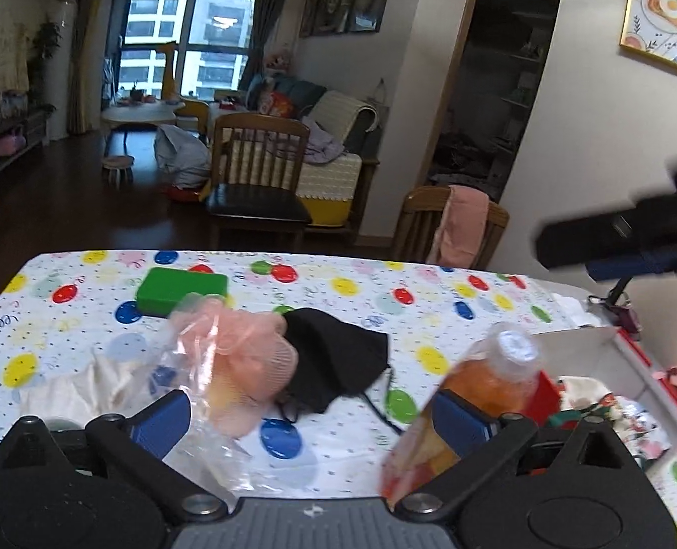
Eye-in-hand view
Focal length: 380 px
Locate a balloon-print tablecloth with one point. (Use 'absent' if it's out of view.)

x=442, y=290

How far is the orange bottle from me, looking through this camera? Reply in plain English. (Use 'absent' if it's out of view.)

The estimated depth of the orange bottle from the camera is 219 mm.

Tell me how far it is between the spot at pixel x=76, y=57 and the cream cloth at x=75, y=388. Reply in plain English. (Use 'absent' if it's out of view.)

Taking depth into account, the spot at pixel x=76, y=57 and the cream cloth at x=75, y=388 are 4666 mm apart.

